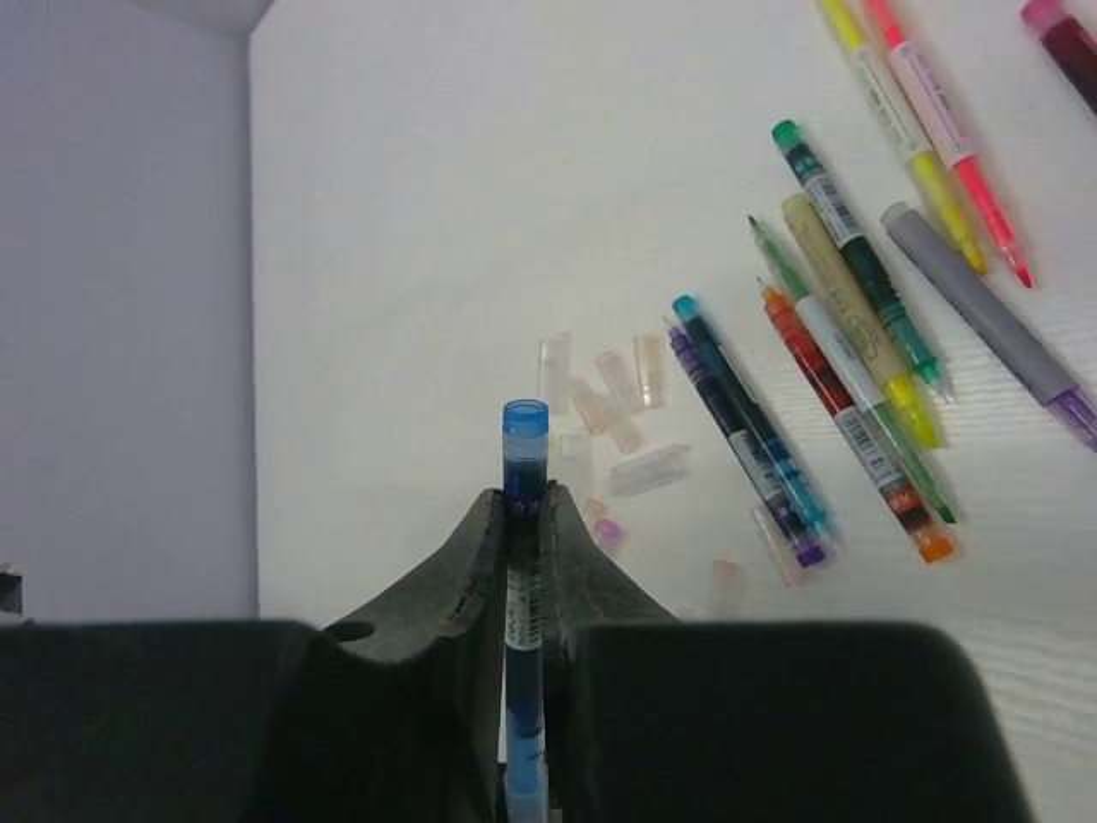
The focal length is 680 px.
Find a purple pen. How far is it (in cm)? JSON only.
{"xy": [763, 475], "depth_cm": 26.3}
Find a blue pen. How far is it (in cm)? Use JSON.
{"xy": [688, 309], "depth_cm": 29.3}
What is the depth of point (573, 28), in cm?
35.7
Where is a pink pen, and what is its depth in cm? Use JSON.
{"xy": [950, 138], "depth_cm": 21.5}
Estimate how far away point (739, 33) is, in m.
0.28
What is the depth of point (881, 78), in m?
0.23
